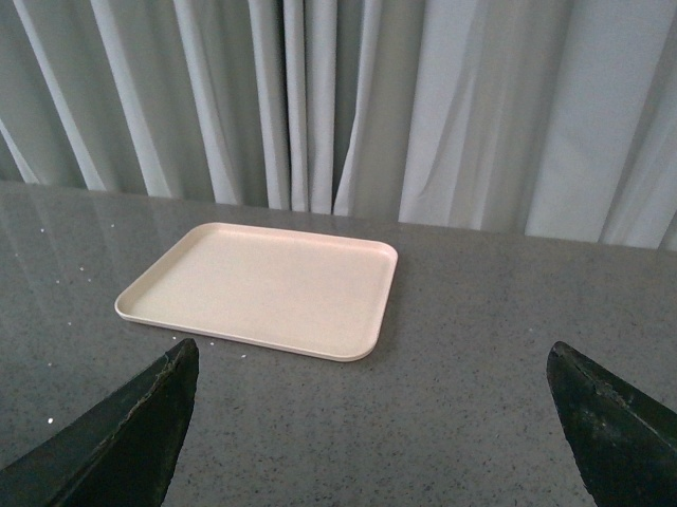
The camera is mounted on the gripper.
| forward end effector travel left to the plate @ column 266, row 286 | 365 mm |
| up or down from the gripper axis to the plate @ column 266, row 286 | down |
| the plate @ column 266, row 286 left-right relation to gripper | left |
